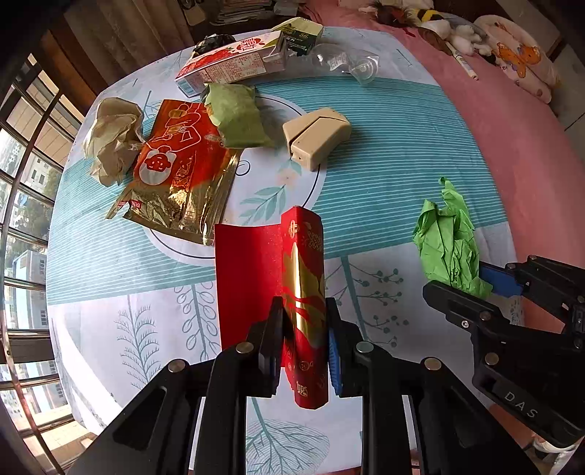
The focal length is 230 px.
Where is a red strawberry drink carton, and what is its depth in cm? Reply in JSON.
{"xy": [202, 69], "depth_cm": 16.5}
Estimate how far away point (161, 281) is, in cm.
14.8
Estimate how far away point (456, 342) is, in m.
0.142
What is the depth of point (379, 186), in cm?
16.7
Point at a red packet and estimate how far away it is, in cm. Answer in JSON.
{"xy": [301, 228], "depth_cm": 9.7}
